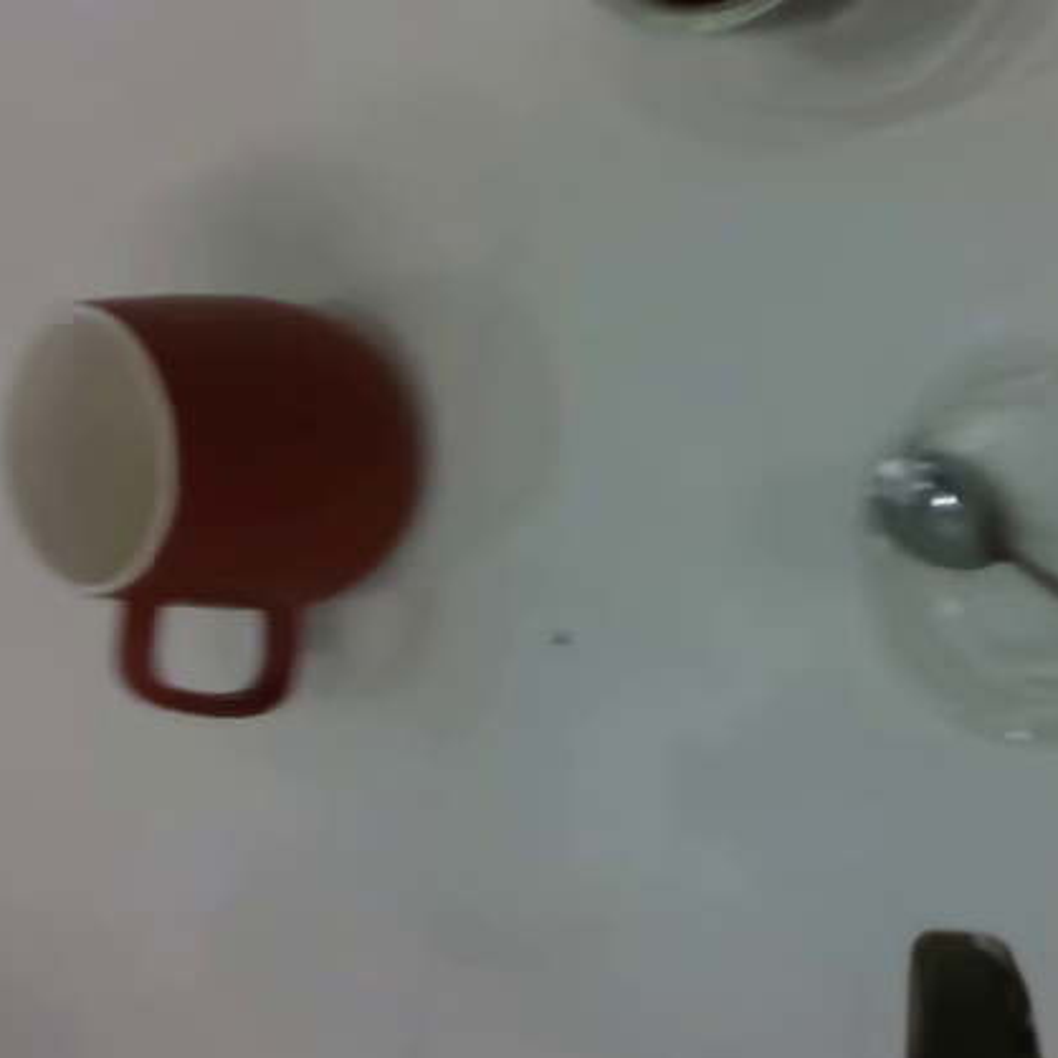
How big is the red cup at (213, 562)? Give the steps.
Physical span ≈ 12.2 cm
Edge pixels: (213, 297), (213, 715)
Apparent span = 715 - 297 = 418 px
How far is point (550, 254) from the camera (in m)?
0.44
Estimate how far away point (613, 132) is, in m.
0.42
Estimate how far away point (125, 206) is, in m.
0.54
